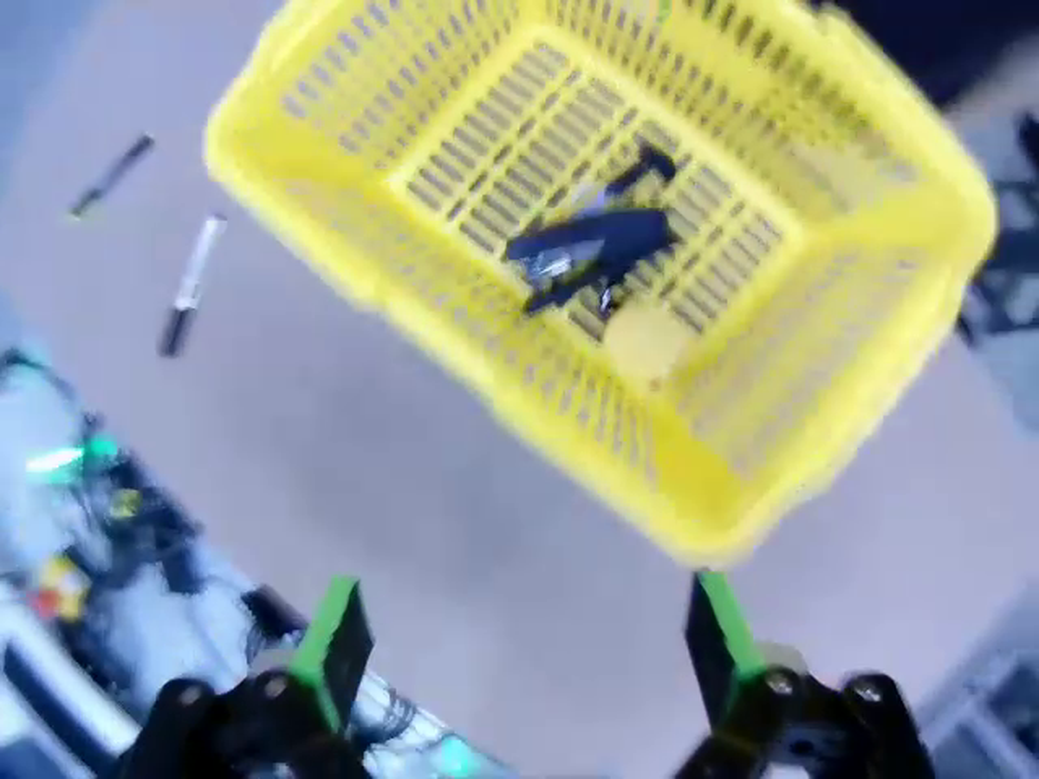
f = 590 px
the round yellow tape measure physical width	0.058 m
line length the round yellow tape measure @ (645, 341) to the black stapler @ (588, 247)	0.088 m
